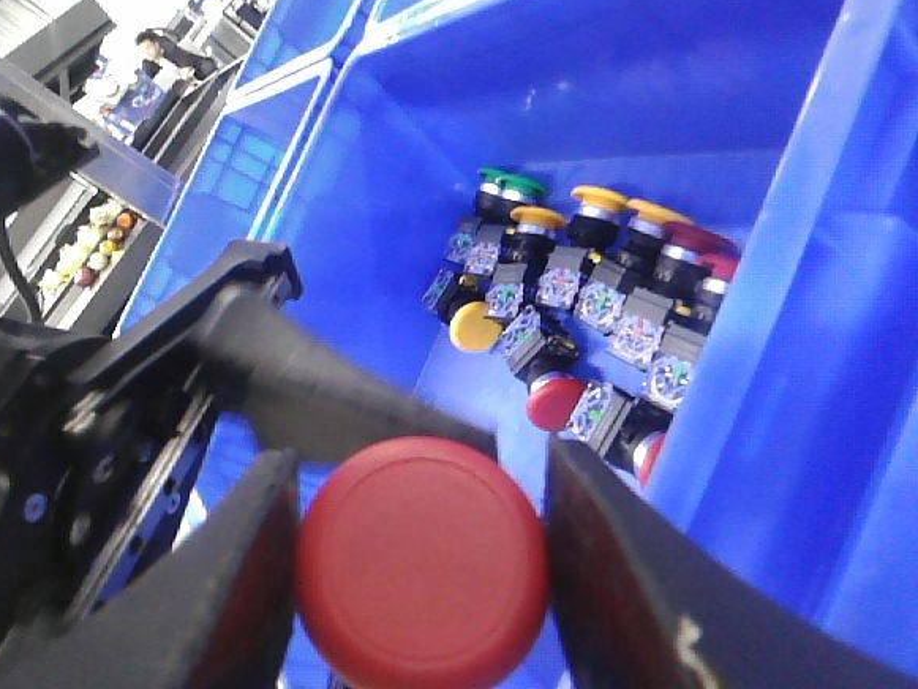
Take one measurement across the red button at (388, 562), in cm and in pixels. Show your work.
True span ≈ 3.2 cm
Edges: (297, 562), (545, 562)
Span in the image = 545 − 297 = 248 px
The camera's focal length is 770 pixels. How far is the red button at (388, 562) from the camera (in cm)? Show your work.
Distance from the camera = focal length × true span ÷ span in the image = 770 × 3.2 ÷ 248 = 9.9 cm
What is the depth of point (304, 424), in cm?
18.0
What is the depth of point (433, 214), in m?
0.61
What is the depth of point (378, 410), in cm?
17.0
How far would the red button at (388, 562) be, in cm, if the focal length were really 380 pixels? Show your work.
Distance from the camera = focal length × true span ÷ span in the image = 380 × 3.2 ÷ 248 = 4.9 cm
